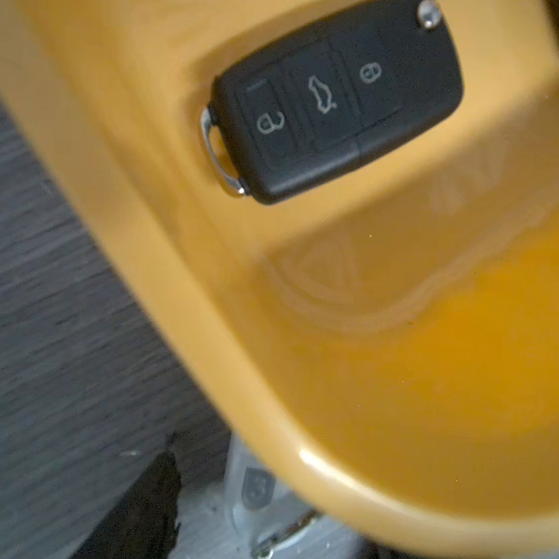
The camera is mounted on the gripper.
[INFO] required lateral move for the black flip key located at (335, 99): right
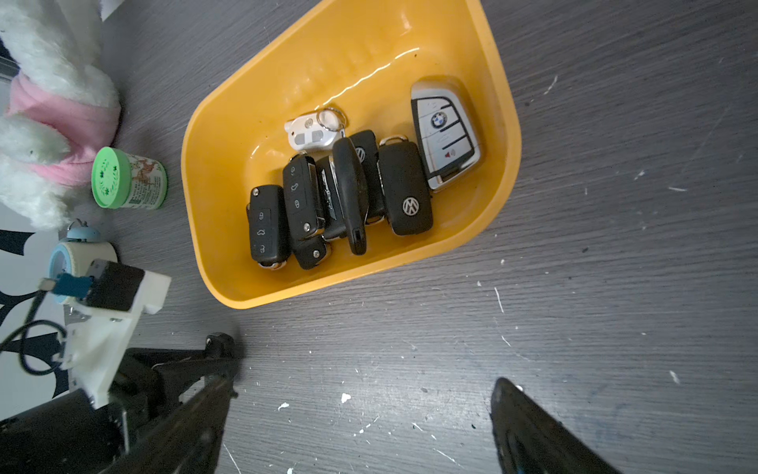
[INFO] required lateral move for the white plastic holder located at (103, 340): left
